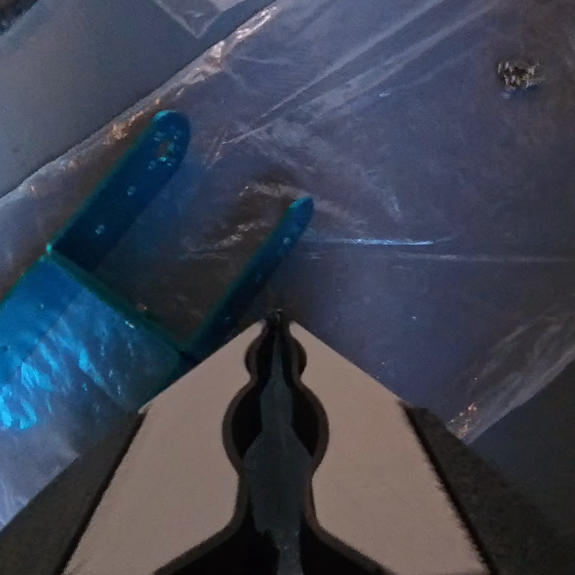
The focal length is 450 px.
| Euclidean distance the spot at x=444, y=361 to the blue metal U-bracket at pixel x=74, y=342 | 0.129 meters. |
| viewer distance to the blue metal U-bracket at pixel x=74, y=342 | 0.157 meters. |
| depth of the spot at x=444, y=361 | 0.149 meters. |
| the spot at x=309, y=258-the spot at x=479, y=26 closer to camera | The spot at x=309, y=258. |
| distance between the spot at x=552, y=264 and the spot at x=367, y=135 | 0.080 meters. |
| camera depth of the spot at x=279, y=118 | 0.181 meters. |
